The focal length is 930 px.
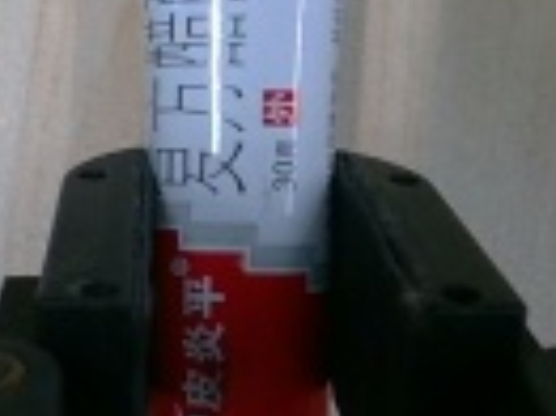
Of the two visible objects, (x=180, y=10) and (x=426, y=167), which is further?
(x=426, y=167)

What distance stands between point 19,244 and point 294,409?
47mm

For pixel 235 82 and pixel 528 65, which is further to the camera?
pixel 528 65

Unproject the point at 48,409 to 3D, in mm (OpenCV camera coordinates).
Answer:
(-16, 14, 65)

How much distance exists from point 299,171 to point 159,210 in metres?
0.01

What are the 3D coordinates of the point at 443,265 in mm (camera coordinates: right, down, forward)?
(14, 5, 81)

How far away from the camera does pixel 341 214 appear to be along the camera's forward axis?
0.10 metres

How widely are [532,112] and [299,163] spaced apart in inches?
1.91

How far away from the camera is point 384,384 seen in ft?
0.27

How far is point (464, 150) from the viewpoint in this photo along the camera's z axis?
129 mm

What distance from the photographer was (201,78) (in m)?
0.09

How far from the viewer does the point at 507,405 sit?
0.251 feet

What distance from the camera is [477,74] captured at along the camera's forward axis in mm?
127

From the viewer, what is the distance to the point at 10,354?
7.0cm

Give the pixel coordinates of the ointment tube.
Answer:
[239, 31]

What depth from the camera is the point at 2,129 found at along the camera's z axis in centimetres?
11.9

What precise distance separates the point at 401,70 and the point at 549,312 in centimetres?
4.0
